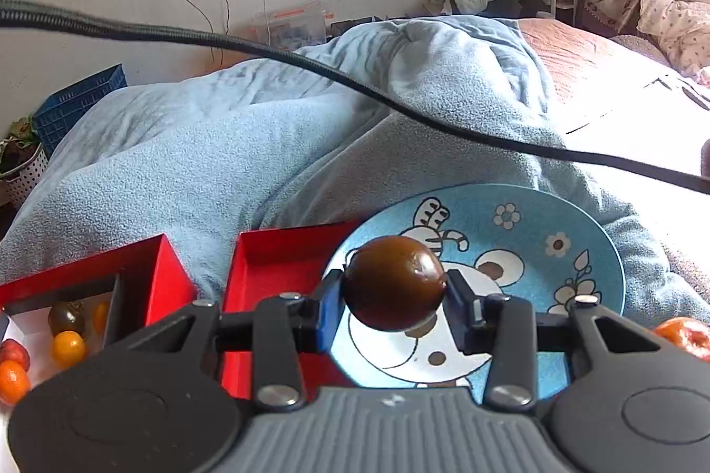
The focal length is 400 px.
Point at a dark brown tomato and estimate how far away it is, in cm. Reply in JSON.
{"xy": [392, 282], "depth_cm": 13.2}
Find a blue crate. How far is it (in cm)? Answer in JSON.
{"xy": [80, 103], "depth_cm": 125.6}
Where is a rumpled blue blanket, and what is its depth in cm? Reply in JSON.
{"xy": [227, 140], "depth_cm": 40.8}
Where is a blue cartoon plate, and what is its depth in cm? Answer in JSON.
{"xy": [570, 236], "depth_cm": 27.2}
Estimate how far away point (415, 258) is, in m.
0.14
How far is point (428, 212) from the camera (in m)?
0.33
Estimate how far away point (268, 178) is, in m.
0.45
